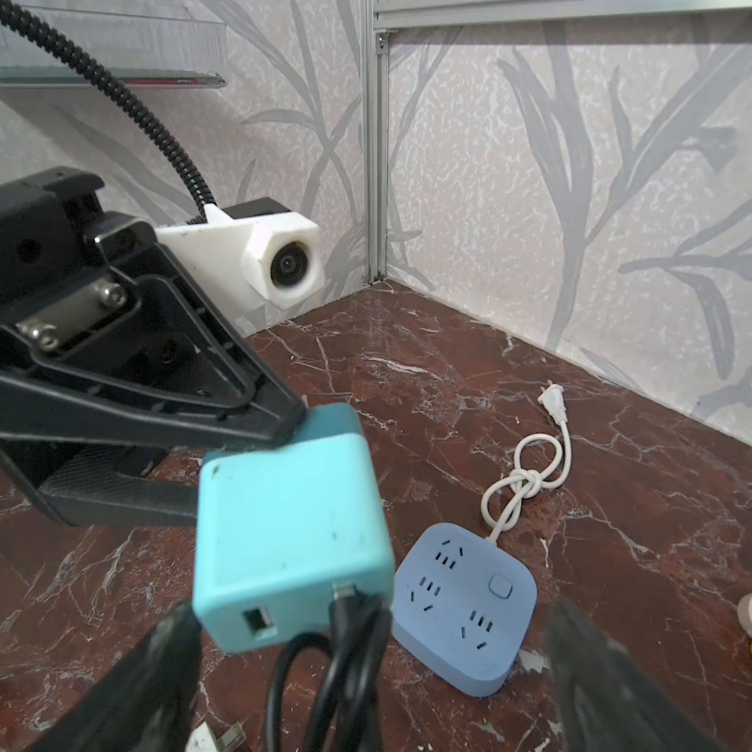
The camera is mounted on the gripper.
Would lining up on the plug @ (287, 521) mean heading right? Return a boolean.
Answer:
false
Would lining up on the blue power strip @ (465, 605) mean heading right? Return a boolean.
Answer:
true
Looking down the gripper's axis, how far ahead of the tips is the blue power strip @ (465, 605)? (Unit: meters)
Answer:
approximately 0.148 m
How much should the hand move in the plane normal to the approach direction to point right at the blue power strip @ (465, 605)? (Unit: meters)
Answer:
0.075 m right, 0.194 m down
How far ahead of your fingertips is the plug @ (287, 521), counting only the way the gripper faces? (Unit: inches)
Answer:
approximately 0.2 in
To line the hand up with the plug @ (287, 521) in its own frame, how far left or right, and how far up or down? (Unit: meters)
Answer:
0.016 m left, 0.023 m up
